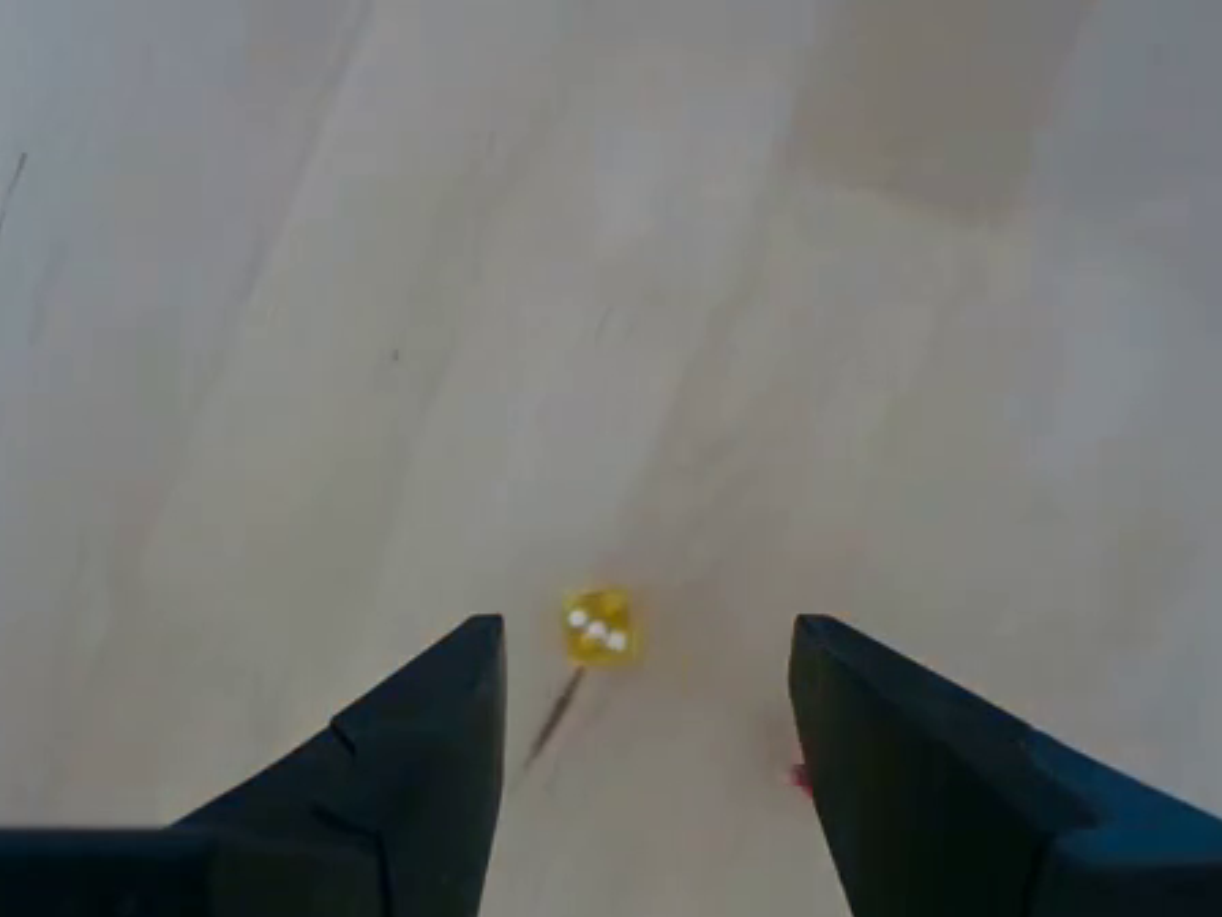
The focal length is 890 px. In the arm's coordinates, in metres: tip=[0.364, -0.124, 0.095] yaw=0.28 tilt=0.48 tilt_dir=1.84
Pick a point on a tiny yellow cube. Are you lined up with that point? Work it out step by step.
Tiny yellow cube: pixel (604, 626)
Where the gripper would land: (603, 637)
Offset right in the picture ~ 0.000 m
Offset up in the picture ~ 0.003 m
Picture right, in the arm's axes = (cos(yaw), sin(yaw)) = (cos(0.28), sin(0.28)) = (0.961, 0.276)
Picture up, in the arm's axes = (-sin(yaw), cos(yaw)) = (-0.276, 0.961)
Move = offset right * picture right + offset up * picture up = 0.000 * (0.961, 0.276) + 0.003 * (-0.276, 0.961) = (-0.001, 0.003) m
Target = tip + move = (0.364, -0.124) + (-0.001, 0.003) = (0.363, -0.121) m
Length of the move = sqrt((-0.001)**2 + 0.003**2) = 0.003 m
Lined up (within 0.02 m)? 0.003 < 0.02, so yes
